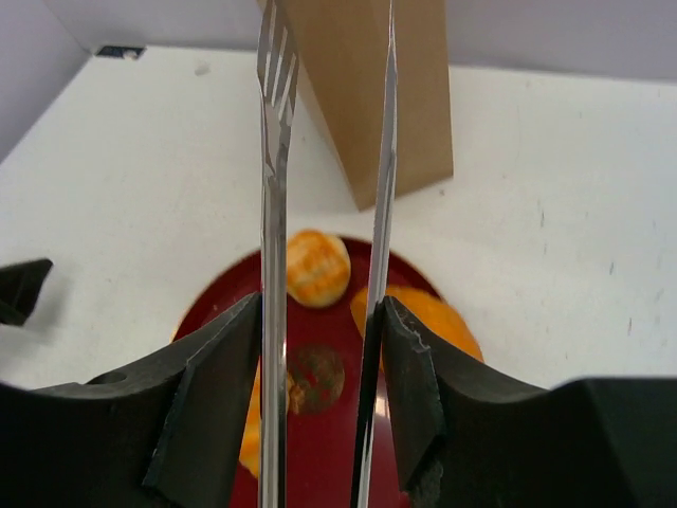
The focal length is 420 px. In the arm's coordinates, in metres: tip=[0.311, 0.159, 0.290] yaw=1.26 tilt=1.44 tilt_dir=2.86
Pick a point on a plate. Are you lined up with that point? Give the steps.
Plate: pixel (318, 423)
Where the gripper would land if lowered straight down: (392, 431)
Error right in the picture: about -0.068 m
Error up in the picture: about 0.008 m
Picture right, in the arm's axes = (cos(yaw), sin(yaw)) = (cos(1.26), sin(1.26)) = (0.306, 0.952)
Picture up, in the arm's axes = (-sin(yaw), cos(yaw)) = (-0.952, 0.306)
Move = error right * picture right + error up * picture up = -0.068 * (0.306, 0.952) + 0.008 * (-0.952, 0.306) = (-0.028, -0.062) m
Goal = tip + move = (0.311, 0.159) + (-0.028, -0.062) = (0.283, 0.097) m
Distance to move = sqrt((-0.028)^2 + (-0.062)^2) = 0.068 m
Lined up (within 0.02 m)? 0.068 >= 0.02, so no
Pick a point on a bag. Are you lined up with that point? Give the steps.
Bag: pixel (370, 85)
Where the gripper would land if lowered straight down: (392, 431)
Error right in the picture: about 0.014 m, ignoring height (the point only appears left of the landing spot because of the viewpoint)
Error up in the picture: about 0.244 m
Picture right, in the arm's axes = (cos(yaw), sin(yaw)) = (cos(1.26), sin(1.26)) = (0.306, 0.952)
Picture up, in the arm's axes = (-sin(yaw), cos(yaw)) = (-0.952, 0.306)
Move = error right * picture right + error up * picture up = 0.014 * (0.306, 0.952) + 0.244 * (-0.952, 0.306) = (-0.228, 0.088) m
Goal = tip + move = (0.311, 0.159) + (-0.228, 0.088) = (0.083, 0.247) m
Distance to move = sqrt((-0.228)^2 + 0.088^2) = 0.244 m
Lined up (within 0.02 m)? 0.244 >= 0.02, so no
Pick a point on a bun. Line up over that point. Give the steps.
Bun: pixel (318, 267)
Where the gripper would land if lowered straight down: (392, 431)
Error right in the picture: about -0.058 m
Error up in the picture: about 0.144 m
Picture right, in the arm's axes = (cos(yaw), sin(yaw)) = (cos(1.26), sin(1.26)) = (0.306, 0.952)
Picture up, in the arm's axes = (-sin(yaw), cos(yaw)) = (-0.952, 0.306)
Move = error right * picture right + error up * picture up = -0.058 * (0.306, 0.952) + 0.144 * (-0.952, 0.306) = (-0.155, -0.011) m
Goal = tip + move = (0.311, 0.159) + (-0.155, -0.011) = (0.156, 0.148) m
Distance to move = sqrt((-0.155)^2 + (-0.011)^2) = 0.155 m
Lined up before moving (within 0.02 m)? 0.155 >= 0.02, so no
